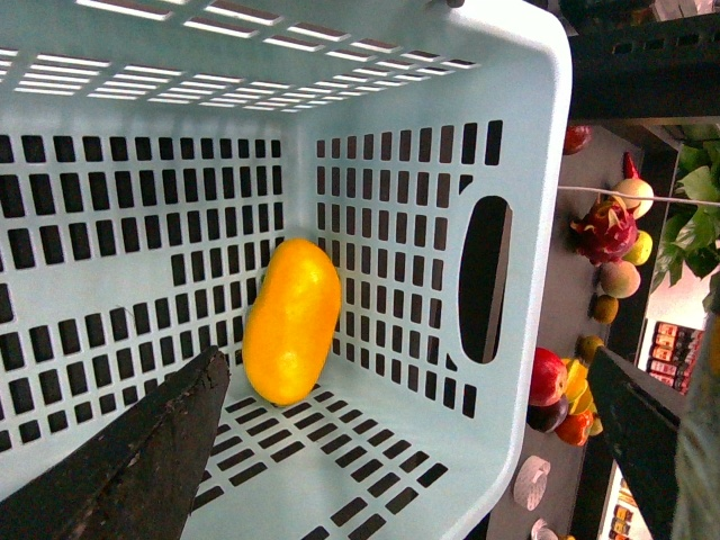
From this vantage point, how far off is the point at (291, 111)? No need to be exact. 33 cm
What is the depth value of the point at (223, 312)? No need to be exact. 33 cm
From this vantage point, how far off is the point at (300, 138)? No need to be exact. 34 cm
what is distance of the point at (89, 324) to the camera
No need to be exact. 27 cm
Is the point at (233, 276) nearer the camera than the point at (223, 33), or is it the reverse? the point at (223, 33)
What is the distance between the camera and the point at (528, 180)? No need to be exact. 25 cm
